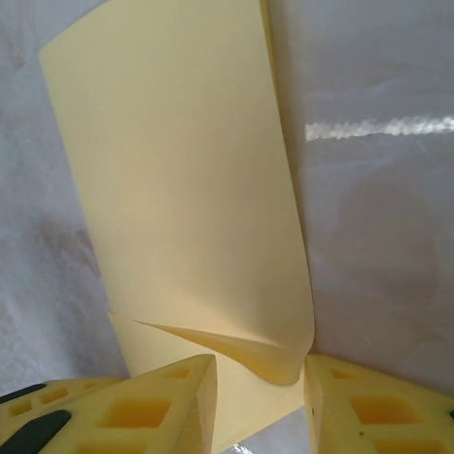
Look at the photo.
| the paper at pixel x=161, y=85 side relative to gripper (left/right) | left |
| forward distance from the gripper tips along the gripper's pointing direction to the paper at pixel x=161, y=85 | 3.4 centimeters |
| vertical end effector jog to the paper at pixel x=161, y=85 in wrist frame | up by 6.5 centimeters |
